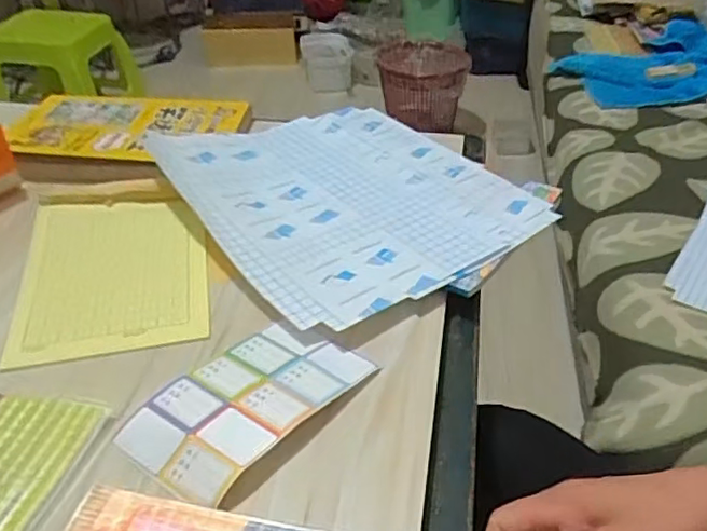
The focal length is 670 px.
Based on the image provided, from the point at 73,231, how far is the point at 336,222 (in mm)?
210

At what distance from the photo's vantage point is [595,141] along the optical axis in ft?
3.480

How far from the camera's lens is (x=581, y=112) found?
114.3 cm

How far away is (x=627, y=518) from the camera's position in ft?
0.935

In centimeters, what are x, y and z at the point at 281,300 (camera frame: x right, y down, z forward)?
(-4.9, 2.6, 49.1)

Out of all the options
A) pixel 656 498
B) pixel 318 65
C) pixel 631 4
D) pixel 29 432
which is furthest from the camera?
pixel 318 65

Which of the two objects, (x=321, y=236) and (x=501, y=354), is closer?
(x=321, y=236)

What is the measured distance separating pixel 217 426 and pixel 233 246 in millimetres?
170

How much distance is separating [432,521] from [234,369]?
16.1cm

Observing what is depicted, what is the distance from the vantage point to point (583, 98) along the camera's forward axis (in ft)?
3.857

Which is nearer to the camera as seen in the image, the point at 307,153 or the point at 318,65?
the point at 307,153

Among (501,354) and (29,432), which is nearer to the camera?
(29,432)

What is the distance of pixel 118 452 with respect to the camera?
0.408 m

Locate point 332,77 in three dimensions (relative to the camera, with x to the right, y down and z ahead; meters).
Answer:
(-0.060, -0.626, 2.293)

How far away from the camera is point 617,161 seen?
0.980m

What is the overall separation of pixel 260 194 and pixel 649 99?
33.95 inches

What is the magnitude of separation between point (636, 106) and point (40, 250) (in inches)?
38.96

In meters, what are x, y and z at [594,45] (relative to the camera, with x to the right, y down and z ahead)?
(0.536, -0.489, 1.439)

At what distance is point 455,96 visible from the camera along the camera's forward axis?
71.79 inches

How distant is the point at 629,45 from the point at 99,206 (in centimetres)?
118.5

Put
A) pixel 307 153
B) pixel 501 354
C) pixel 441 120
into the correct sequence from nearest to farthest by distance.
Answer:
pixel 307 153, pixel 501 354, pixel 441 120

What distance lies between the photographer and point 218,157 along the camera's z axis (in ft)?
2.127

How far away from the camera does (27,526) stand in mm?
374
